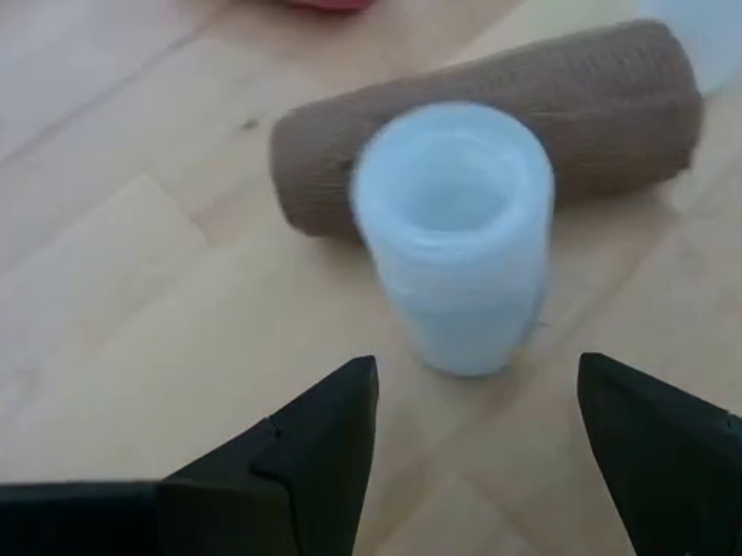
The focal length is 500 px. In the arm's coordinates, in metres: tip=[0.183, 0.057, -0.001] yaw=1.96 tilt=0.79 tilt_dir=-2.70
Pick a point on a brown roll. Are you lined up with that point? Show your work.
Brown roll: at (555, 115)
Going straight down, the gripper lands at: (477, 394)
Gap right in the image ≈ 0.021 m
Gap up in the image ≈ 0.061 m
Image right, in the arm's axes = (cos(yaw), sin(yaw)) = (cos(1.96), sin(1.96)) = (-0.379, 0.925)
Image up, in the arm's axes = (-sin(yaw), cos(yaw)) = (-0.925, -0.379)
Move = gap right × image right + gap up × image up = 0.021 × (-0.379, 0.925) + 0.061 × (-0.925, -0.379) = (-0.064, -0.004) m
New position = tip + move = (0.183, 0.057) + (-0.064, -0.004) = (0.119, 0.053) m
Distance to move = √((-0.064)² + (-0.004)²) = 0.064 m
Lined up (within 0.02 m)? 0.064 ≥ 0.02, so no
